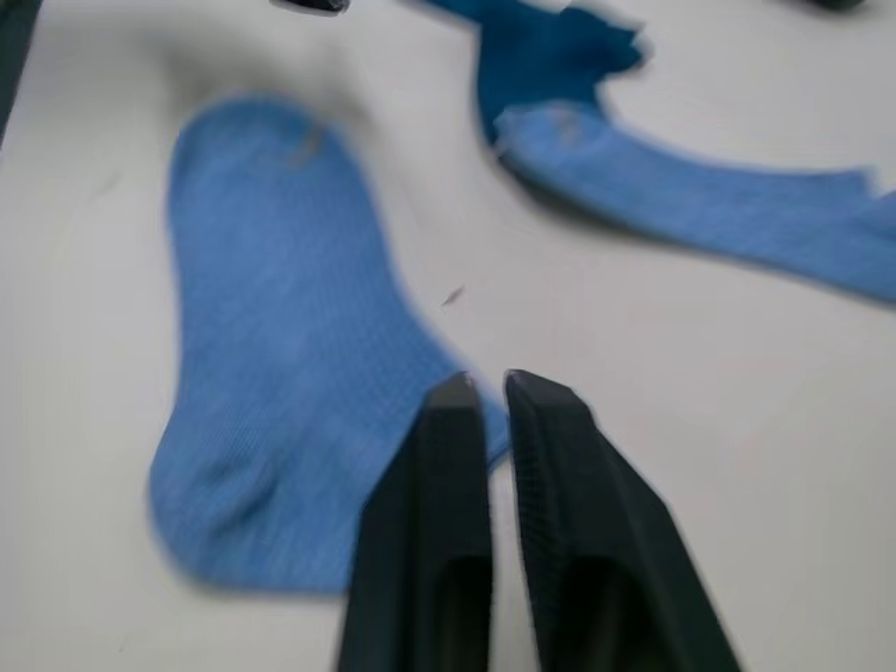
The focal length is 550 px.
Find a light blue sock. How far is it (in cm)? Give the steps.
Pixel: (310, 364)
Opposite edges: (182, 338), (447, 355)
Size in the image = sqrt((447 - 182)^2 + (355 - 338)^2) = 266 px
Physical size ≈ 8.5 cm
Depth = focal length * physical size / size in the image = 550 * 8.5 / 266 = 17.6 cm
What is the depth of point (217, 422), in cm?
15.3
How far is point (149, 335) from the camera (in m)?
0.17
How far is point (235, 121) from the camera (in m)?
0.25
